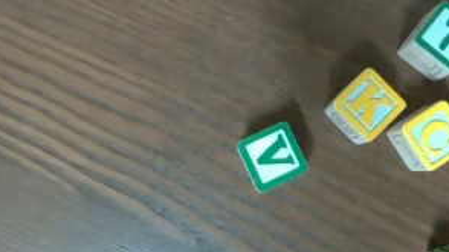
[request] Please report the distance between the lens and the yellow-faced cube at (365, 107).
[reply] That's 27.1 cm.
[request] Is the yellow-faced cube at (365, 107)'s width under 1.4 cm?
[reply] No
